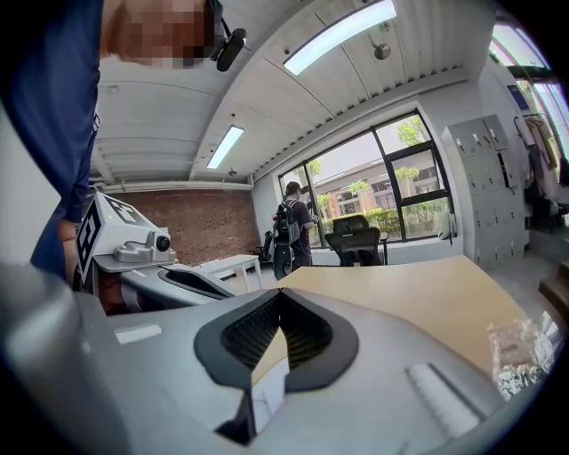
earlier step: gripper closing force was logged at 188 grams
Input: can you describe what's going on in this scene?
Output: it's a wide fisheye view of a bright room with a wooden tabletop, a black office chair and big windows looking out on greenery and a building. a gripper with dark jaws fills the bottom, and someone in a dark blue top is close by on the left next to a similar-looking device with a black and white marker. another person wearing a backpack stands near the windows.
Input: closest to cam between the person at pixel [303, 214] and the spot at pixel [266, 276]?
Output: person at pixel [303, 214]
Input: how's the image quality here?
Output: it's well lit but strongly warped by the fisheye lens, with dark corners and a pixelated face at the top.
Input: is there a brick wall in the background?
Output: yes, a reddish-brown one
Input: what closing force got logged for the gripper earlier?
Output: 188 grams
